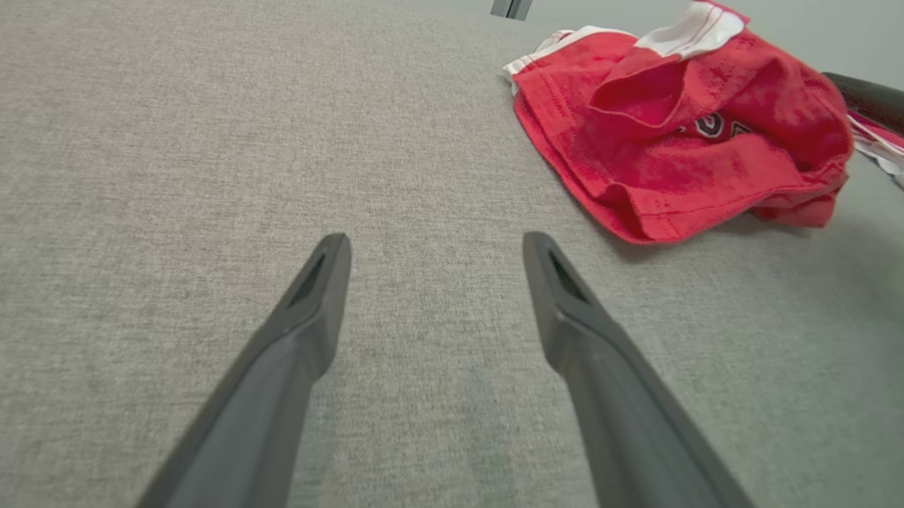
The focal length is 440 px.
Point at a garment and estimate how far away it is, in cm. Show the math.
Location: (684, 125)
Endpoints: (547, 162), (838, 94)
Apparent span = √((838 - 547)² + (162 - 94)²) = 299 px
Real span ≈ 14.3 cm
Depth = focal length · real span / apparent span = 440 · 14.3 / 299 = 21.0 cm
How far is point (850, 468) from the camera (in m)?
0.162
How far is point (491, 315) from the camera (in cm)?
16.2
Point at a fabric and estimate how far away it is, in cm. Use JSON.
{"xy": [158, 117], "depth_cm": 18.7}
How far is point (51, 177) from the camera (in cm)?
15.4
